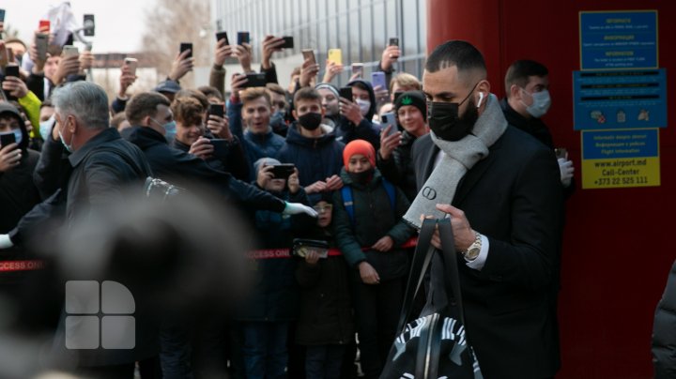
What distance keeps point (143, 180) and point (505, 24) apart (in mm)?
2560

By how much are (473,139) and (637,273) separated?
3.05 m

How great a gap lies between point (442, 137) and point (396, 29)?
73.0ft

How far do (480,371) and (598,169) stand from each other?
3.20 metres

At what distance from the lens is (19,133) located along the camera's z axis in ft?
25.6

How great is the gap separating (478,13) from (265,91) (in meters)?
3.10

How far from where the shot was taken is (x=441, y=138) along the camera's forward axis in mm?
4320

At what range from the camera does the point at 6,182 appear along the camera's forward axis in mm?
7656

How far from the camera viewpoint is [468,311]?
429 centimetres

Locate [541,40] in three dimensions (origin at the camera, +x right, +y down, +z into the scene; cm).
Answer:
(128, -94, 669)

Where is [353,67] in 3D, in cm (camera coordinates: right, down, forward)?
(18, -143, 1247)

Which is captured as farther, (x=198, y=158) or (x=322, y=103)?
(x=322, y=103)

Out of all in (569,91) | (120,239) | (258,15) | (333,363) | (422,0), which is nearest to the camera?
(120,239)

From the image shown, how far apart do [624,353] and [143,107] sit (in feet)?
11.9

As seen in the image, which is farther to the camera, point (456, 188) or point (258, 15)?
point (258, 15)

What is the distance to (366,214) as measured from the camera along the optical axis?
824cm

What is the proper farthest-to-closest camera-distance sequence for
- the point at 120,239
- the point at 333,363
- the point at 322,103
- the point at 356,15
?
the point at 356,15, the point at 322,103, the point at 333,363, the point at 120,239

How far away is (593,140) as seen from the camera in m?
6.85

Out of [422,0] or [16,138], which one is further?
[422,0]

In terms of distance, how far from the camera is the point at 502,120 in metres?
4.35

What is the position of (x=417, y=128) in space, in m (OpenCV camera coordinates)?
(0.66, -0.51, 8.84)

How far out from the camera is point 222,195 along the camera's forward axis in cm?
757

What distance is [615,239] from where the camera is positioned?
6844mm
